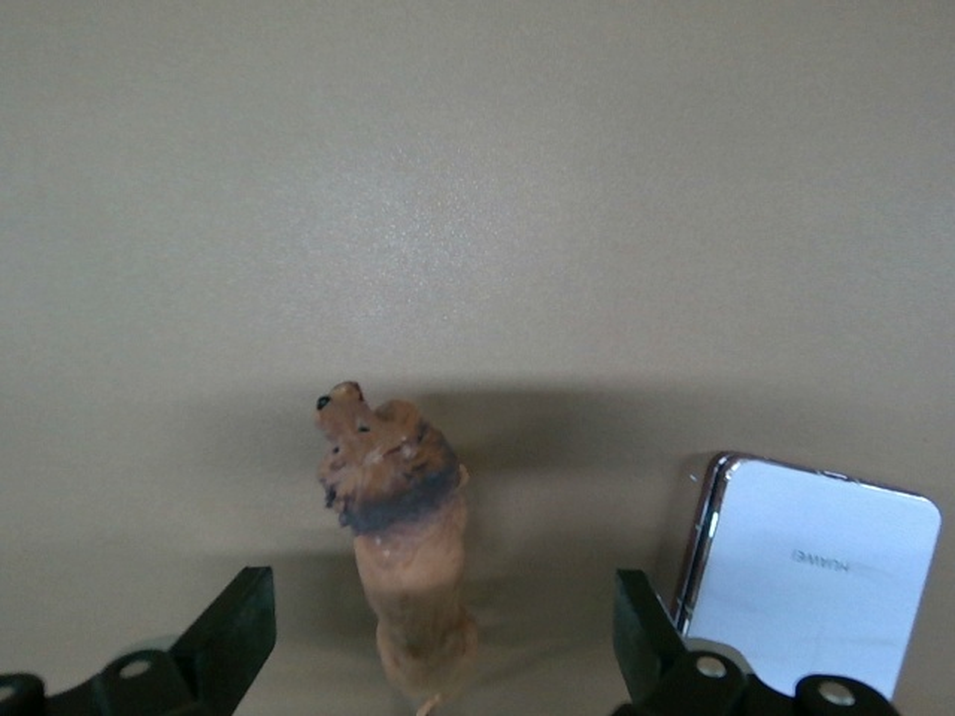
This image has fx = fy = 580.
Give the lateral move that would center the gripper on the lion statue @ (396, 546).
0.012 m to the left
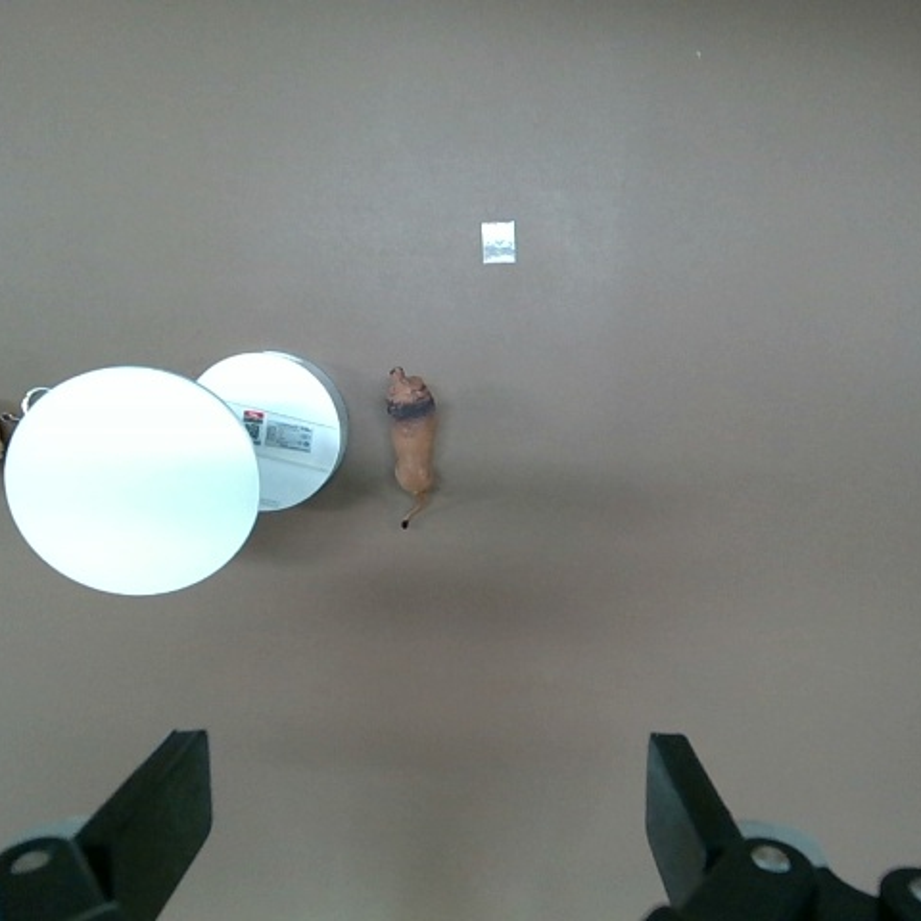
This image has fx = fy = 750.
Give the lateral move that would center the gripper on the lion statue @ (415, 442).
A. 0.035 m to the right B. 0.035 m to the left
B
